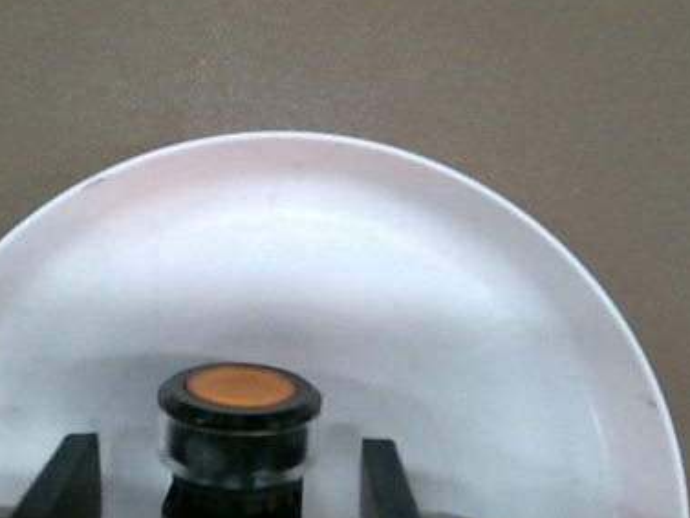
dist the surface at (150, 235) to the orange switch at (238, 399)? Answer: That's roughly 0.048 m.
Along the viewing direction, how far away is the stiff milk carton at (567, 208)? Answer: I'd need a view that shows the stiff milk carton, and this one doesn't.
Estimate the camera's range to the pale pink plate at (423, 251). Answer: Its depth is about 0.170 m.
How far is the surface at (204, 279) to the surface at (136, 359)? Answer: About 0.026 m.
